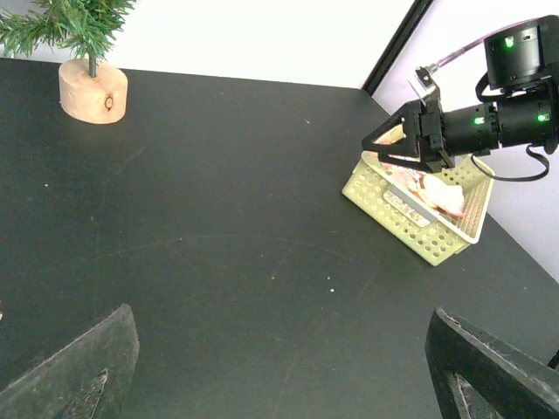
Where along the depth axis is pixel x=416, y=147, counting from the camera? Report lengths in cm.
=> 40.5 cm
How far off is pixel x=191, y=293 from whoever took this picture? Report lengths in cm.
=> 35.5 cm
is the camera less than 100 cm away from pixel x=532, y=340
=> Yes
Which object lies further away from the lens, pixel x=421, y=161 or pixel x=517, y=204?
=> Pixel x=517, y=204
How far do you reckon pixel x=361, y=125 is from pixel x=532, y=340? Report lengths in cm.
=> 51.8 cm
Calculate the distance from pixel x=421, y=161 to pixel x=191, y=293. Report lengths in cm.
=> 32.8 cm
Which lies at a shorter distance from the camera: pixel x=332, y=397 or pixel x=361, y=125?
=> Pixel x=332, y=397
